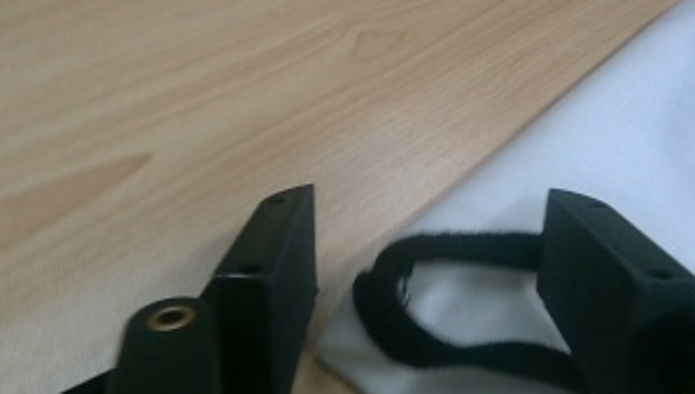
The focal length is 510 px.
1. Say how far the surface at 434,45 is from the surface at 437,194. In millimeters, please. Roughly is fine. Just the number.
56
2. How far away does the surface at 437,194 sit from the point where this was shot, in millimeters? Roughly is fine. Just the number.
126
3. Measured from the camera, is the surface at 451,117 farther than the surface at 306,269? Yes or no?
yes
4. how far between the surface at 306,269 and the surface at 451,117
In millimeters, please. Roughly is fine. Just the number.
72
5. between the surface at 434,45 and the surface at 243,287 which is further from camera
surface at 434,45
